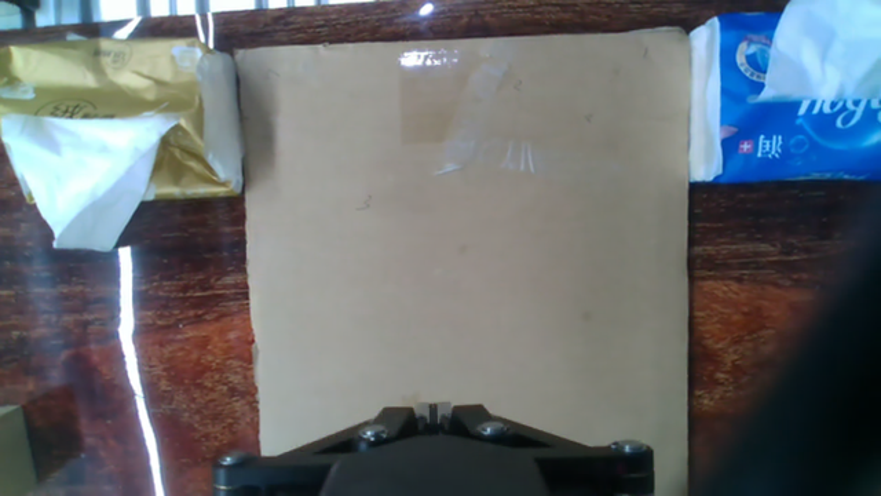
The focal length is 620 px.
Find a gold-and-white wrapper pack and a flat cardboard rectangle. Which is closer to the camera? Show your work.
Gold-and-white wrapper pack: pixel (112, 124), depth: about 35.6 cm
Flat cardboard rectangle: pixel (468, 236), depth: about 40.5 cm
Comparison: 35.6 < 40.5
Closer to the camera: gold-and-white wrapper pack
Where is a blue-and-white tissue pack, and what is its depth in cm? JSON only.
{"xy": [785, 95], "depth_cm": 35.0}
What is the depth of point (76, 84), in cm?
37.2
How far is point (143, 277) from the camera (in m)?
0.422
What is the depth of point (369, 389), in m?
0.417
